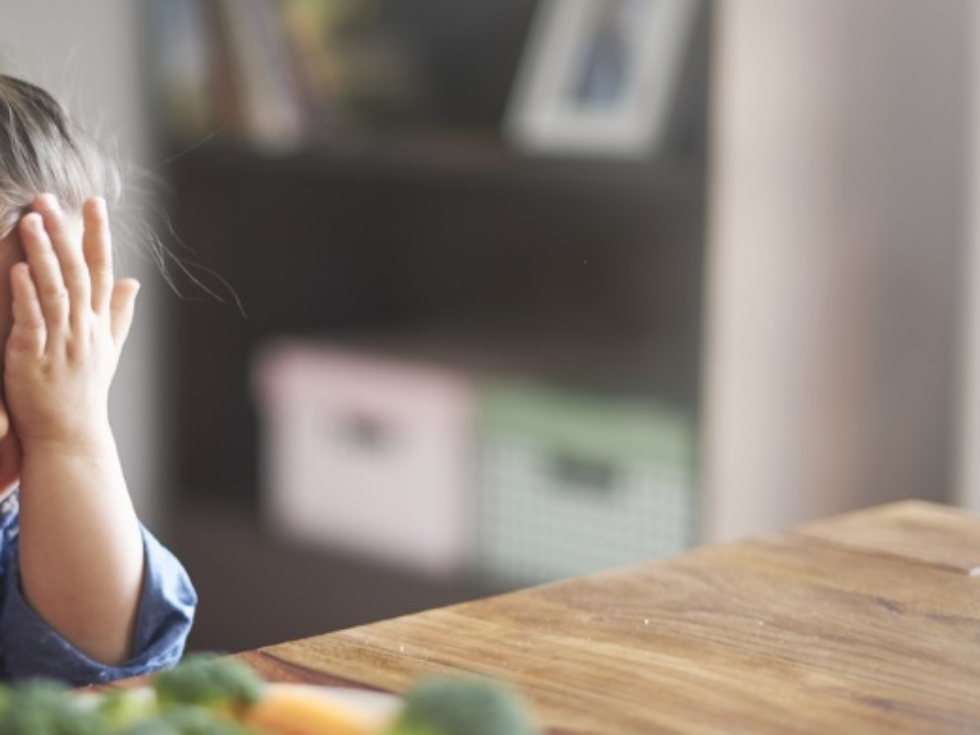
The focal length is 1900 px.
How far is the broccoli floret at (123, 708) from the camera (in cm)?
63.2
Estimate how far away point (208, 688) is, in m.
0.649
